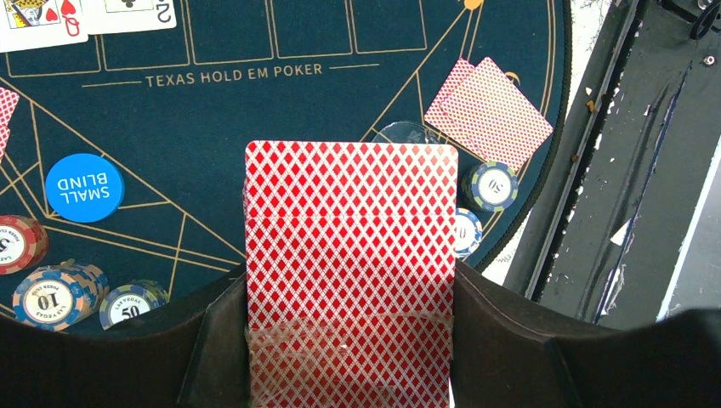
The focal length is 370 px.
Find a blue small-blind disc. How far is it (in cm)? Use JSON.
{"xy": [83, 182], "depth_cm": 26.1}
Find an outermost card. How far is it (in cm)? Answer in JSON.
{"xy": [116, 16], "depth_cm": 26.8}
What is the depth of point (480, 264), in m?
0.313
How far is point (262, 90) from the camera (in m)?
0.285
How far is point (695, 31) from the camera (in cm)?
34.1
